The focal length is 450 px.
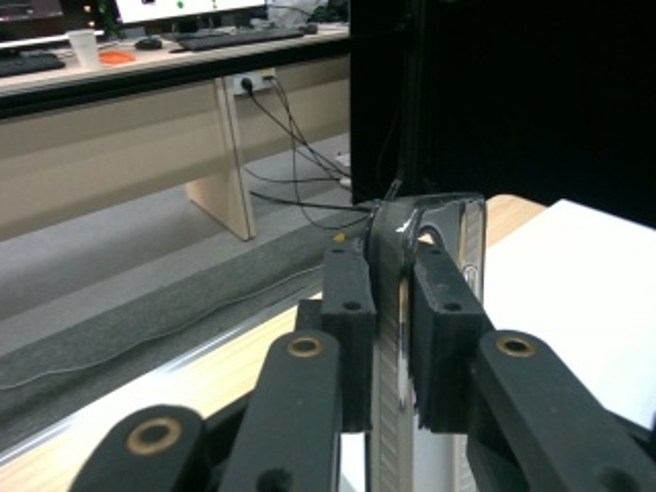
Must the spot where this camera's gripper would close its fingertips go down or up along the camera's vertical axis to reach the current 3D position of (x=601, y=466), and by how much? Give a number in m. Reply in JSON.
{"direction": "down", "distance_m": 0.016}

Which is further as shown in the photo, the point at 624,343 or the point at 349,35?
the point at 349,35

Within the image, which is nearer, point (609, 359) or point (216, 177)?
point (609, 359)

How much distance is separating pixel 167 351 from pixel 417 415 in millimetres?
1438

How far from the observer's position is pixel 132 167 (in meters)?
1.509

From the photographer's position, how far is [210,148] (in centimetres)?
164.2

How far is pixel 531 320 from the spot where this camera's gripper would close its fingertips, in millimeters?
393

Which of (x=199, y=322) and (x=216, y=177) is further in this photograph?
(x=216, y=177)

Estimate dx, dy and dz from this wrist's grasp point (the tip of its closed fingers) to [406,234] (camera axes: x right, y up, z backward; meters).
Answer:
(0.003, 0.010, 0.018)

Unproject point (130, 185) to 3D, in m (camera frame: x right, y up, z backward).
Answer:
(-0.669, 0.205, -1.534)

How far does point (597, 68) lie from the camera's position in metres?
1.021

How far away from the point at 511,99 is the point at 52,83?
3.655 ft

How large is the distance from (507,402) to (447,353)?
18mm

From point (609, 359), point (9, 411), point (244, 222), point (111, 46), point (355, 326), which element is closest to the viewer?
point (355, 326)

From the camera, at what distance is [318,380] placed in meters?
0.064

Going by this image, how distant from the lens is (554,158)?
3.903 feet

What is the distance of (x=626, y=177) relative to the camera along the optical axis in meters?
1.054

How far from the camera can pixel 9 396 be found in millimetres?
1297

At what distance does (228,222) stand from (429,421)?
194.4 centimetres

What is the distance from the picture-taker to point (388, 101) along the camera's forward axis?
1.507 meters

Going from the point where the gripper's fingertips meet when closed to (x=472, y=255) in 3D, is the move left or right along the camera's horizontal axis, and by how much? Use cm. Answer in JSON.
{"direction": "right", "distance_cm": 2.9}

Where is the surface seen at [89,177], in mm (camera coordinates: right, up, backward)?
(-760, 219, -1445)

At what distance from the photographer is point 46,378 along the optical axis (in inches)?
52.92

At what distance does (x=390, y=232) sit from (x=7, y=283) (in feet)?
6.851

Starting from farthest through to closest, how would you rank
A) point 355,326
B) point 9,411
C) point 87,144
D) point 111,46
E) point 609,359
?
point 111,46 → point 87,144 → point 9,411 → point 609,359 → point 355,326

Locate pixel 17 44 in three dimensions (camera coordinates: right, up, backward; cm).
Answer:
(-103.2, 67.3, -151.4)

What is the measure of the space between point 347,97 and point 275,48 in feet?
2.386
